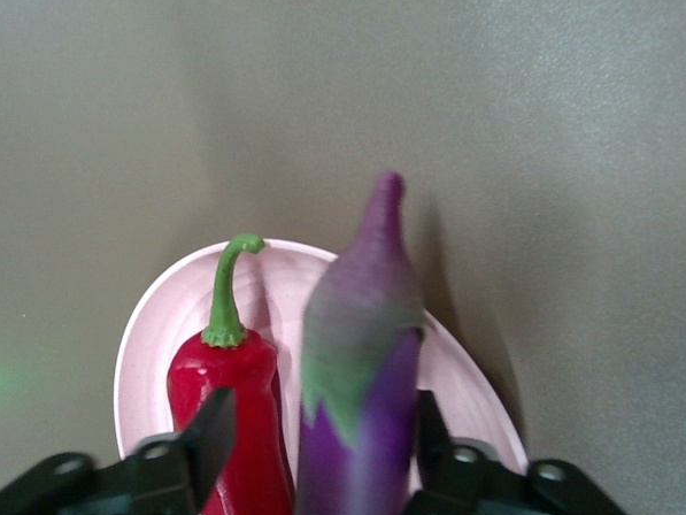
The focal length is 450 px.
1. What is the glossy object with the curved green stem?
It is a red pepper that looks like a toy.
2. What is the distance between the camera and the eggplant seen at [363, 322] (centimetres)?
The depth is 11.5 centimeters.
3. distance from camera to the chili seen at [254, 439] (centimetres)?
18.4 centimeters.
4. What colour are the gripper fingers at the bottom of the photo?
The gripper fingers are black.
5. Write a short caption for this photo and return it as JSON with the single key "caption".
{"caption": "Two toy vegetables and a pink dish in front of a robot gripper"}
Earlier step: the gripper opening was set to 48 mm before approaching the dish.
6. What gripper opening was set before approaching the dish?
The gripper opening was set to 48 mm.
